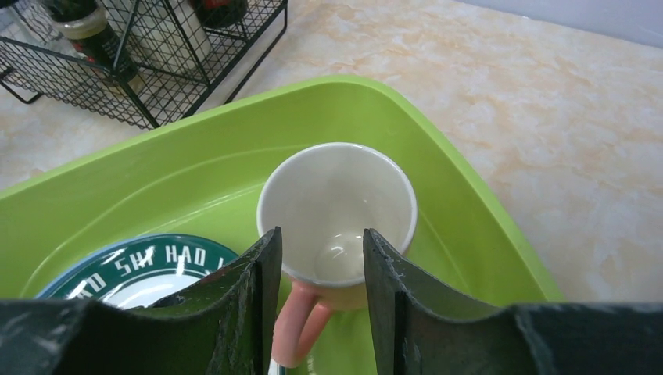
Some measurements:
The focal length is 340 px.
1. Which is closer: point <215, 22>, point <489, 342>?
point <489, 342>
2. For my depth test, please say which of point <449, 195> and point <389, 298> is the farther object.
point <449, 195>
3. Kindly provide the distance between point <215, 22> and point <449, 195>. [inches] Leave out the unit.
12
4. Point <384, 319> further away than point <455, 186>? (yes/no)
No.
